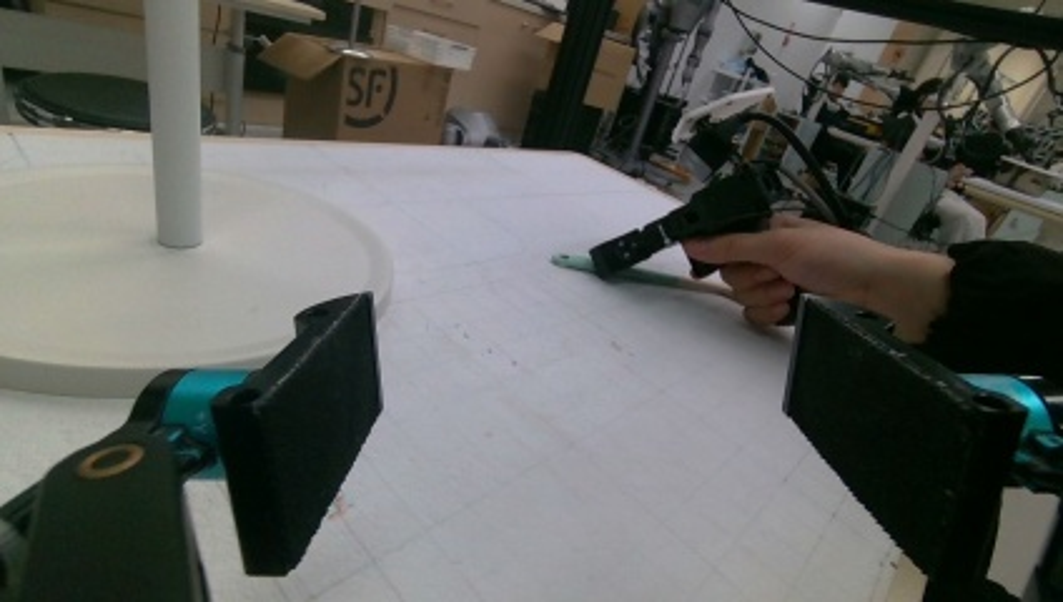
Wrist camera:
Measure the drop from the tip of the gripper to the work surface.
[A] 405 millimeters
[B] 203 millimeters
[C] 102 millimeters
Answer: C
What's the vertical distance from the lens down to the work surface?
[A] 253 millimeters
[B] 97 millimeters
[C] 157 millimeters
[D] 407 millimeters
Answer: C
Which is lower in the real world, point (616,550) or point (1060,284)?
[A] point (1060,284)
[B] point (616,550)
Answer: B
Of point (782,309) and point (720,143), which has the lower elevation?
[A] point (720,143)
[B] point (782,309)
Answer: B
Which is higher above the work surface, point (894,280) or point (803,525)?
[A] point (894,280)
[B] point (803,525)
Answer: A
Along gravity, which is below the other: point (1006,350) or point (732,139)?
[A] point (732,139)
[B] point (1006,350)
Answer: B
